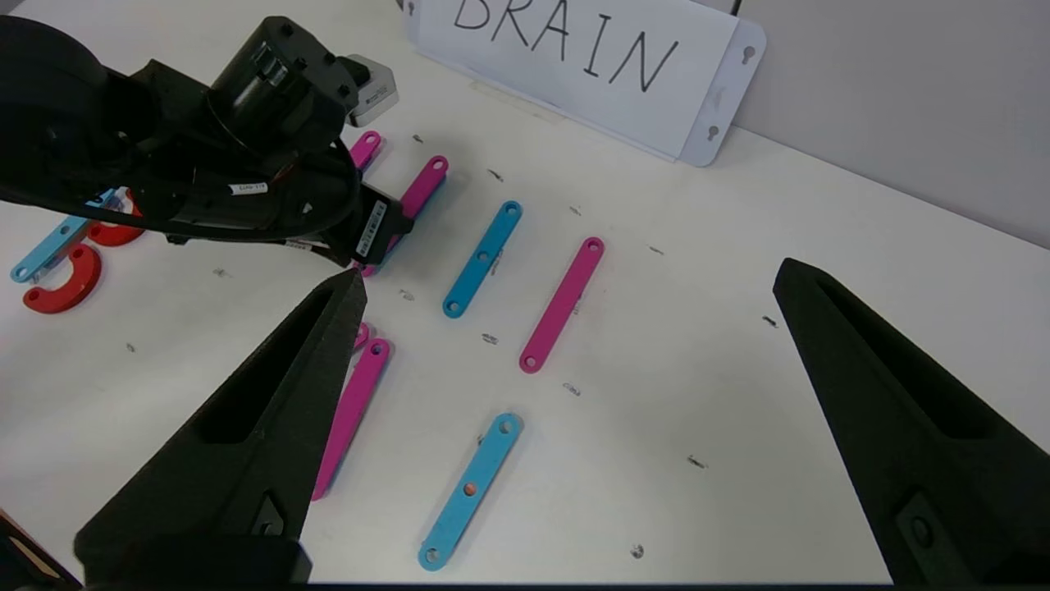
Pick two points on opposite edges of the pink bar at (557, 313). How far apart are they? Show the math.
True size ≈ 12.9 cm
Edge pixels: (525, 372), (598, 239)
Size in the image = √((598 − 525)² + (372 − 239)²) = 152 px
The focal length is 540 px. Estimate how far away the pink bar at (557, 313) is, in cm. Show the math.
Distance from the camera = focal length × true size ÷ size in the image = 540 × 12.9 ÷ 152 = 45.8 cm
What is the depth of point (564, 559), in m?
0.369
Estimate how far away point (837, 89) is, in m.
0.411
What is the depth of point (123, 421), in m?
0.432
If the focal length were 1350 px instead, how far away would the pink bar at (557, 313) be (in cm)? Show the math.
Distance from the camera = focal length × true size ÷ size in the image = 1350 × 12.9 ÷ 152 = 114.6 cm
